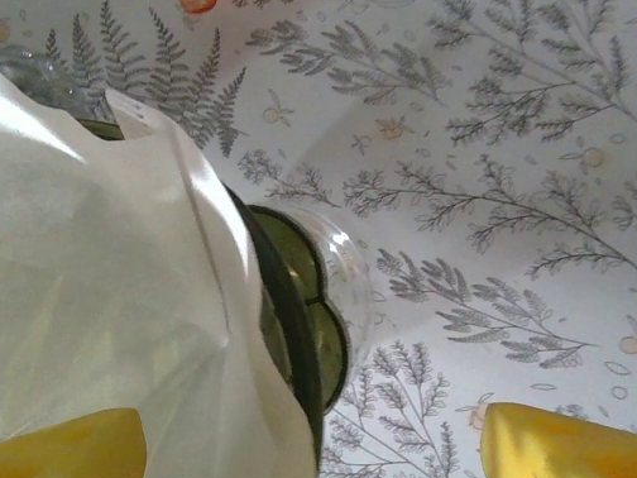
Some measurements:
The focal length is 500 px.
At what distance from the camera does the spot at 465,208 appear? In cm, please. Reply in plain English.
From the lens, the spot at 465,208 is about 24.5 centimeters away.

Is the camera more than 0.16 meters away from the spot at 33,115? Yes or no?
No.

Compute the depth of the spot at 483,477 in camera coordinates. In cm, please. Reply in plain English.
The spot at 483,477 appears at a camera distance of 24.0 centimeters.

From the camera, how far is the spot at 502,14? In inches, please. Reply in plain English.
From the lens, the spot at 502,14 is about 9.6 inches away.

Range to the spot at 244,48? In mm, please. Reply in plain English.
The camera sees the spot at 244,48 at a depth of 267 millimeters.

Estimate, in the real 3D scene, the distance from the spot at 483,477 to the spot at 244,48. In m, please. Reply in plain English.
The 3D distance between the spot at 483,477 and the spot at 244,48 comes to 0.252 meters.

